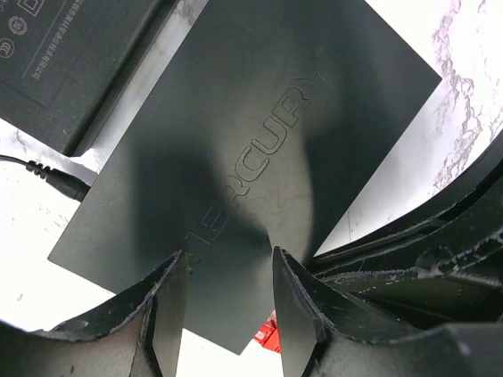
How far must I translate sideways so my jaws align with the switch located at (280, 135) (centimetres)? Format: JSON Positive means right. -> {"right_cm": 2.2}
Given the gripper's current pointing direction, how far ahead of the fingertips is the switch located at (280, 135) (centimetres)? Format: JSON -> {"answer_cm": 3.8}
